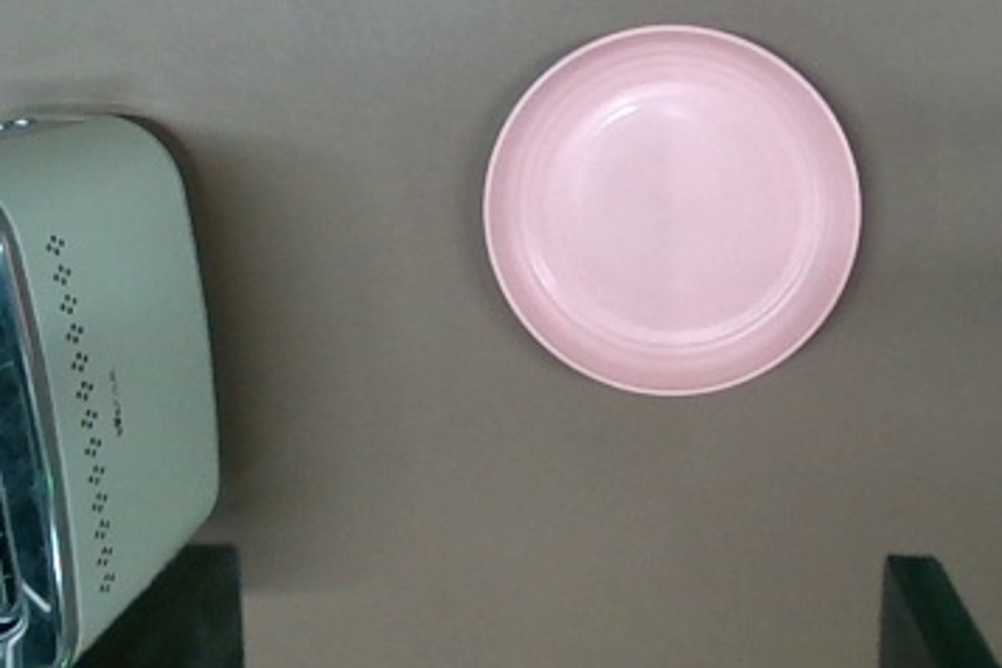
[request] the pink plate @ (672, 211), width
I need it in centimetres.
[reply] Roughly 20.2 centimetres.
